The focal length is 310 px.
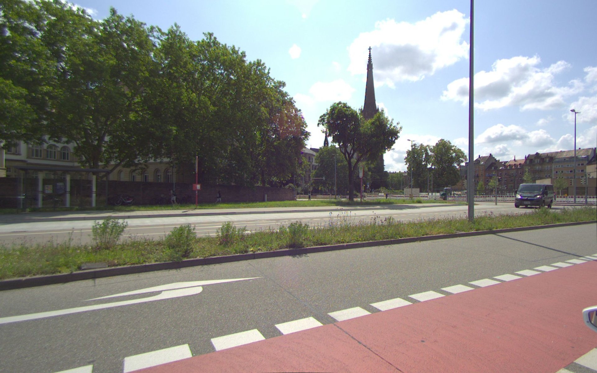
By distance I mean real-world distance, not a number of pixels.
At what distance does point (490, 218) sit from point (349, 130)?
23.6 metres

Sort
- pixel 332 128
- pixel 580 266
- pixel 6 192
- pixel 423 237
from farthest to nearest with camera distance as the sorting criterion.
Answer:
pixel 332 128 → pixel 6 192 → pixel 423 237 → pixel 580 266

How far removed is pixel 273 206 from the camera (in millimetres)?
22409

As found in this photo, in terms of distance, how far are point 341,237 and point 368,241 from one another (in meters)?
0.70

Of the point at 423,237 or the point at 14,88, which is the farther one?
the point at 14,88

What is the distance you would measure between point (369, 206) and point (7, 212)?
23.4 m

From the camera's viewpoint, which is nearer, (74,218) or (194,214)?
(74,218)

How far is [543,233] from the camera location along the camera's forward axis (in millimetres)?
10200

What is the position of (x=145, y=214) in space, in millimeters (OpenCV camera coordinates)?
(-8824, 1373, 17353)

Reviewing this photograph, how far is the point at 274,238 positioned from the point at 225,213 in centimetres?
1226

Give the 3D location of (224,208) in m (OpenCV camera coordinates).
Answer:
(-5.11, 1.28, 20.65)

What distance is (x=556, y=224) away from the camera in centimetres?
1292

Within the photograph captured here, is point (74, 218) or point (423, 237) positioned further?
point (74, 218)

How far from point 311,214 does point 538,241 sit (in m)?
12.1

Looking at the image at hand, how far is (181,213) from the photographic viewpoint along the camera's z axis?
18.3 m

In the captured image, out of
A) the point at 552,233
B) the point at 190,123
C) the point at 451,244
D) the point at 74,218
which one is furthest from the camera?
the point at 190,123

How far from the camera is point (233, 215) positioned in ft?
58.0

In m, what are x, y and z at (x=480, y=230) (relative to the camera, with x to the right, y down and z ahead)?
(6.21, 1.37, 10.55)

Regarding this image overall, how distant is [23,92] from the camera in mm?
22173

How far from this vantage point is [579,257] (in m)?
6.82

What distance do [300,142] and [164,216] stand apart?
3237 cm

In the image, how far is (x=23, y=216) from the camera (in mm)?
14775

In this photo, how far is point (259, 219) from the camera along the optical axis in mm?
15497
